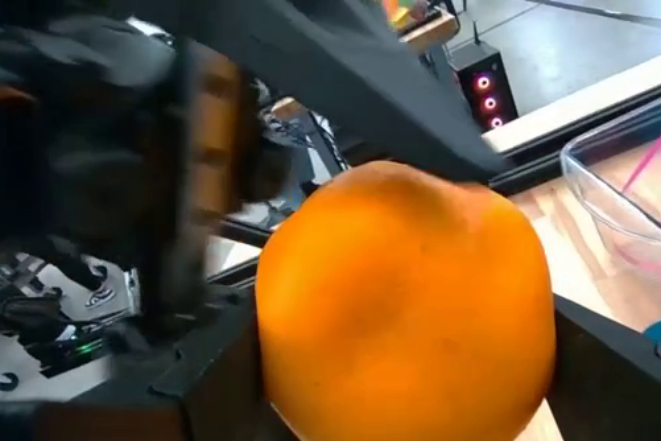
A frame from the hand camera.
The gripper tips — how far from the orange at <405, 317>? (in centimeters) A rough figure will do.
2 centimeters
